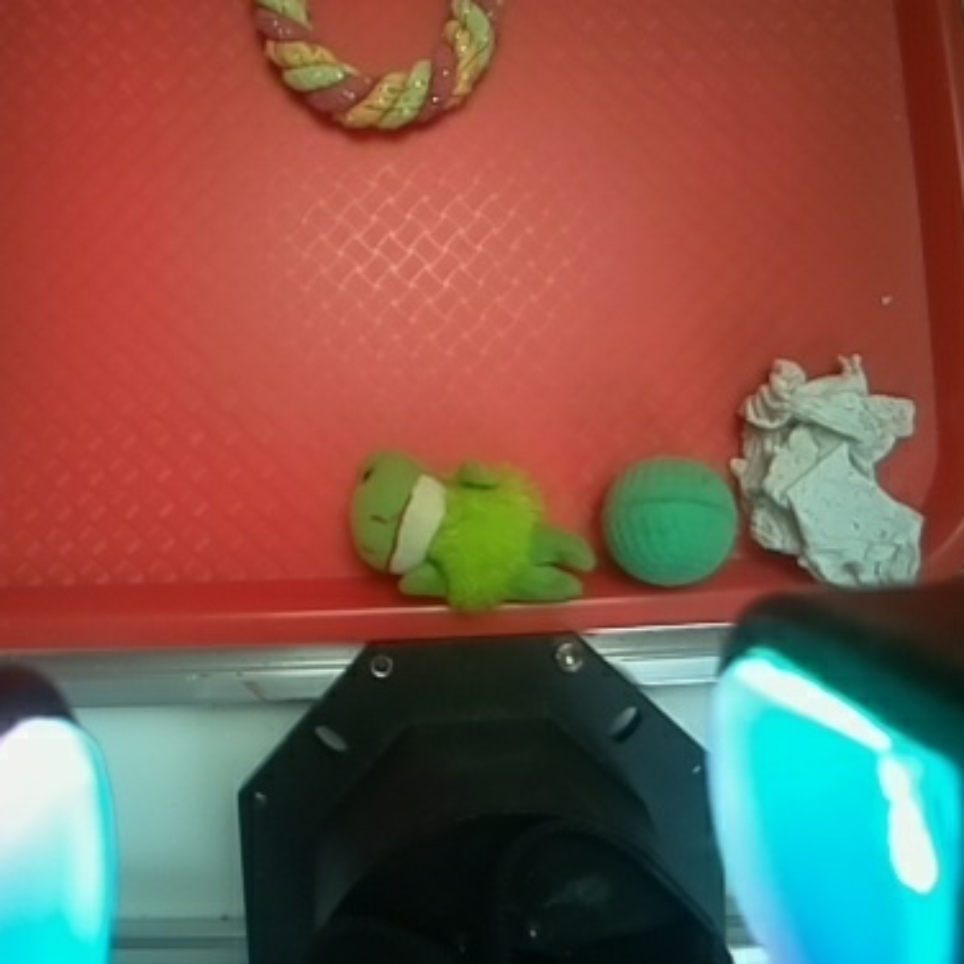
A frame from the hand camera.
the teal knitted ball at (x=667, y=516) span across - 4 centimeters.
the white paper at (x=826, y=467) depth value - 25 centimeters.
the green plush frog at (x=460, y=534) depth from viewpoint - 25 centimeters.
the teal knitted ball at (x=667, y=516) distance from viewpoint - 25 centimeters.
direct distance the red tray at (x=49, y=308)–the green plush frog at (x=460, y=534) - 16 centimeters.
